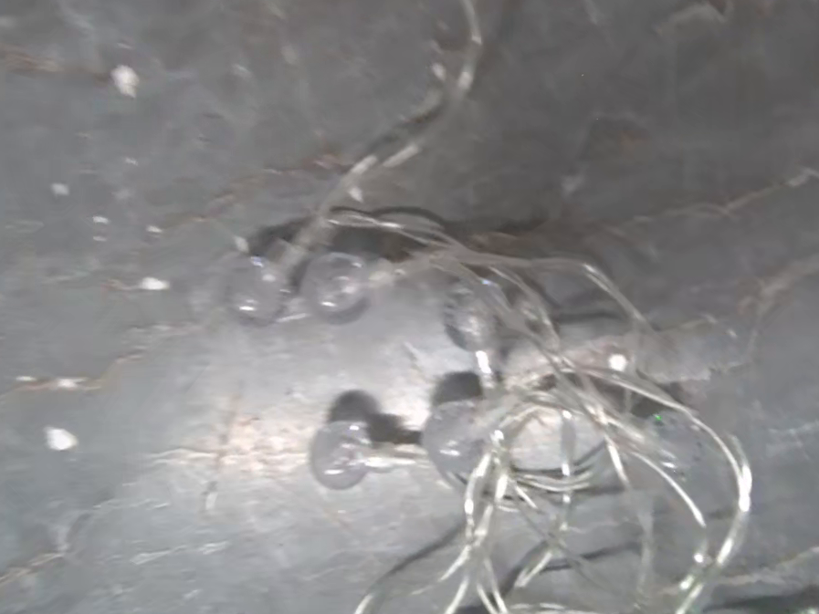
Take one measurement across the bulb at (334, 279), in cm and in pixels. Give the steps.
Physical span ≈ 1.7 cm
Opposite edges: (334, 252), (334, 320)
Apparent span = 320 - 252 = 68 px
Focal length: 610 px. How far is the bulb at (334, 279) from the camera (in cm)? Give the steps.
Depth = focal length · physical span / apparent span = 610 · 1.7 / 68 = 15.2 cm
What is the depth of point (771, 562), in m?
0.173
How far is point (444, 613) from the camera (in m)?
0.184
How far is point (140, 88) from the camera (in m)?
0.148
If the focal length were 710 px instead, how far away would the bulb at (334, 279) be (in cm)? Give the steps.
Depth = focal length · physical span / apparent span = 710 · 1.7 / 68 = 17.8 cm
